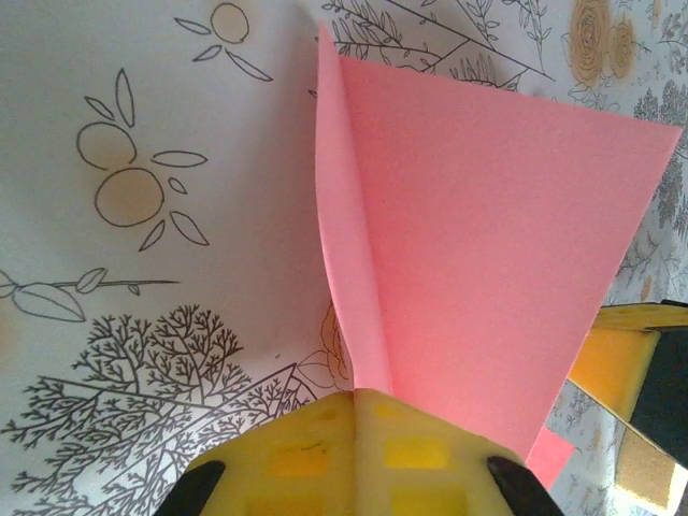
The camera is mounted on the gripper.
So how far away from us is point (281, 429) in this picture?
Close to 7.4 centimetres.
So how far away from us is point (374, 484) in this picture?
Close to 5.7 centimetres.
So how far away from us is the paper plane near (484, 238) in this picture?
Close to 11.2 centimetres.
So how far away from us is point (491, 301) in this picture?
Close to 11.5 centimetres.
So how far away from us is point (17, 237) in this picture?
Close to 7.2 centimetres.
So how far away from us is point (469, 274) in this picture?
Close to 11.5 centimetres.
